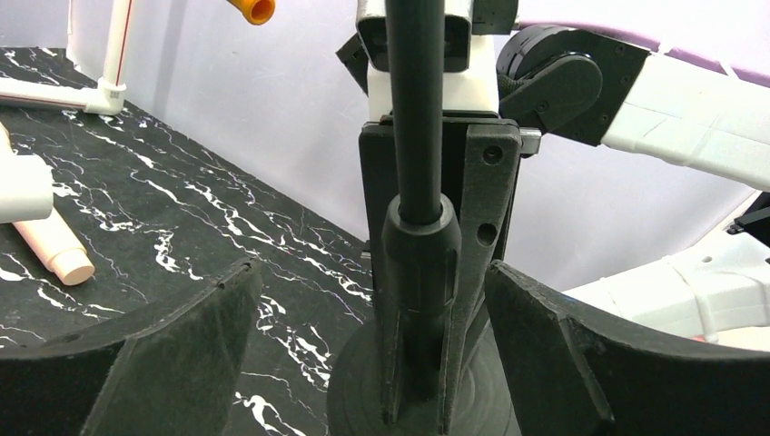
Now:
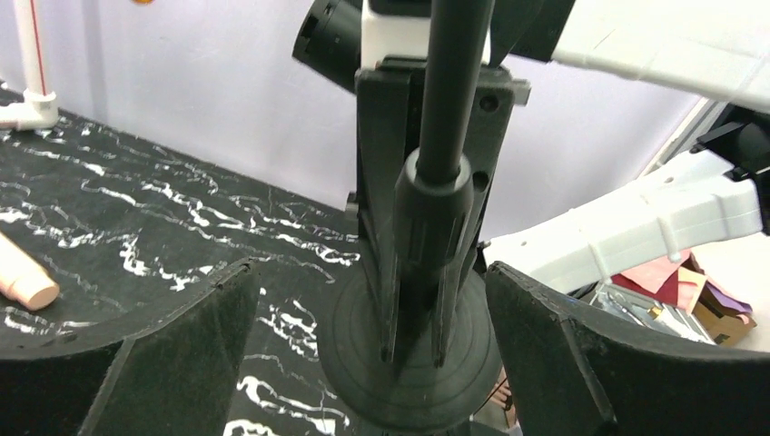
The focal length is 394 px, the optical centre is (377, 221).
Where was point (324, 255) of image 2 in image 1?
[346, 286]
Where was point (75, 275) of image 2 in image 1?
[109, 260]
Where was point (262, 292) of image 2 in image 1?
[282, 310]
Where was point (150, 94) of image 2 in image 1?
[209, 101]
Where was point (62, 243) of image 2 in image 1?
[103, 226]
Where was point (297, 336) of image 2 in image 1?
[309, 363]
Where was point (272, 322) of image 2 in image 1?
[287, 344]
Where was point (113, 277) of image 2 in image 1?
[145, 268]
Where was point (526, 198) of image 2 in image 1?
[552, 267]
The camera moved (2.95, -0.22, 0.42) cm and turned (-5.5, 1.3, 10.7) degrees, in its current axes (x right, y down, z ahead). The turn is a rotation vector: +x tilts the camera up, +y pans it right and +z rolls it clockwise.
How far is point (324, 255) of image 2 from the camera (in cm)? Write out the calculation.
Match in image 1: (346, 286)
Lens distortion: small
With the camera's turn undone = (346, 286) rotated by (5.5, -1.3, -10.7) degrees = (346, 253)
Shift in x = 346 - 324 = 22 px
Pixels from centre = 346 - 377 = -31 px
Depth = (focal length × move right - pixels from centre × move ahead) / shift = (394 × 2.95 - (-31) × 0.42) / 22 = (1162.3 - (-13.02)) / 22 = 1175.32 / 22 = 53.4 cm
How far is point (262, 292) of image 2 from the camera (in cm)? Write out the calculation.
Match in image 1: (282, 310)
Lens distortion: small
With the camera's turn undone = (282, 310) rotated by (5.5, -1.3, -10.7) degrees = (289, 288)
Shift in x = 289 - 262 = 27 px
Pixels from centre = 289 - 377 = -88 px
Depth = (focal length × move right - pixels from centre × move ahead) / shift = (394 × 2.95 - (-88) × 0.42) / 27 = (1162.3 - (-36.96)) / 27 = 1199.26 / 27 = 44.4 cm
